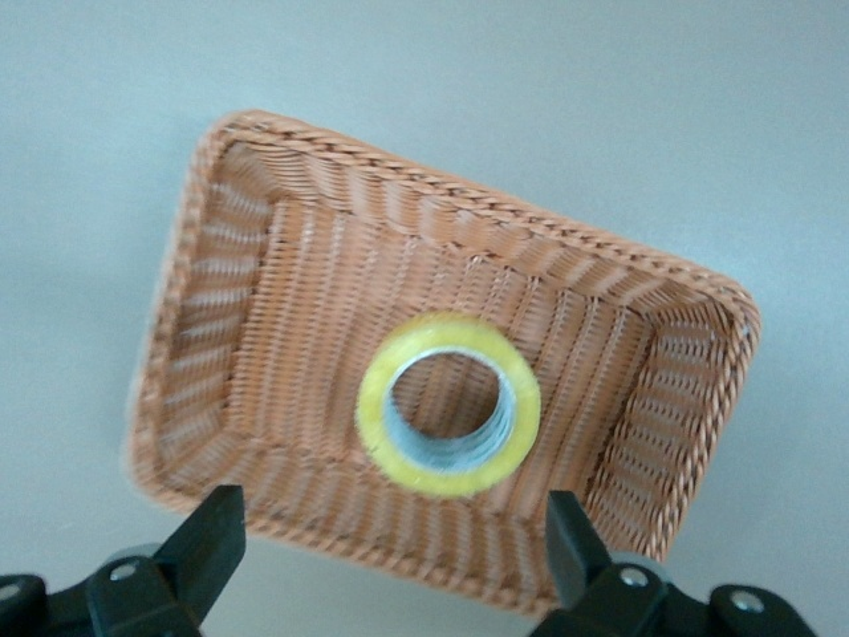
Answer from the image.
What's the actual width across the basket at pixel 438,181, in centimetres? I'd estimate 24.4 cm.
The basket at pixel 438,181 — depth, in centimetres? Approximately 28.8 cm.
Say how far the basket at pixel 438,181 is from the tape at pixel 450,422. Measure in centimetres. Around 17.4 cm, point to point.
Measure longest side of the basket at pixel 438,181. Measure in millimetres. Maybe 344 mm.
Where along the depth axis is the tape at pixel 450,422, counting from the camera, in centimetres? Looks like 37.3 cm.
